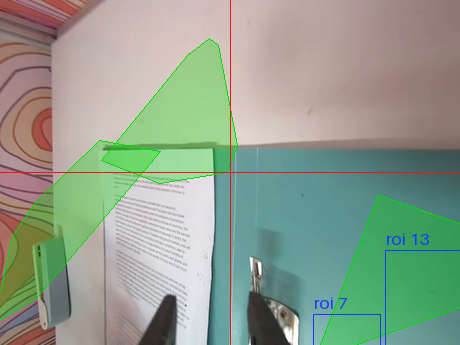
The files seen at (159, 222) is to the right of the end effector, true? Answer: nope
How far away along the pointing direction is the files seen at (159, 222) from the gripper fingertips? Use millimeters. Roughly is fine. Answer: 158
